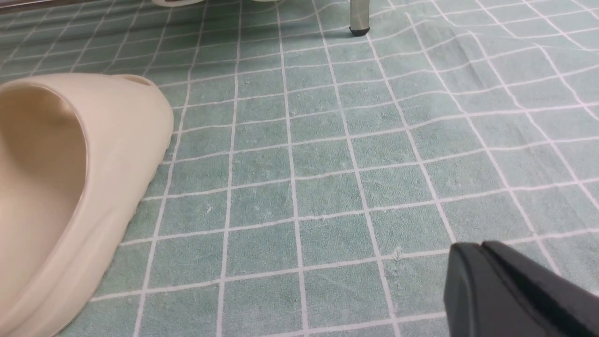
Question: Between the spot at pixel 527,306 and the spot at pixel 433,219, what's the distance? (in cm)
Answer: 20.7 centimeters

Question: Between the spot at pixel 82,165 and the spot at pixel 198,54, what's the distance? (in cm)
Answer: 19.7 centimeters

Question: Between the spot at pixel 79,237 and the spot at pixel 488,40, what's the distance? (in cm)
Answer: 39.6 centimeters

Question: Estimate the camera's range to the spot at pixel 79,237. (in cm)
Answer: 25.5 centimeters

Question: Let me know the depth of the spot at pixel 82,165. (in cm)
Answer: 33.1 centimeters

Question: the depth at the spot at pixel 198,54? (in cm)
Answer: 47.2 centimeters

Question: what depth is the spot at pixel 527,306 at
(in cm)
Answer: 7.5 centimeters

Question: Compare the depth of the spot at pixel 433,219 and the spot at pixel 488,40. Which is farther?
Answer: the spot at pixel 488,40

